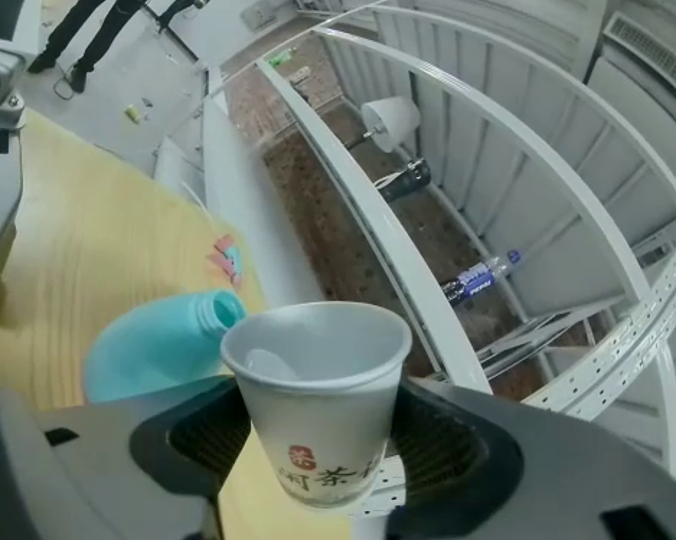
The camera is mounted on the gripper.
The surface at 329,274 has a depth from the camera of 1166 mm.
Going straight from the surface at 516,248 to the surface at 329,274 covers 857 mm.
The z-distance from the camera to the surface at 222,330 is 93 mm.
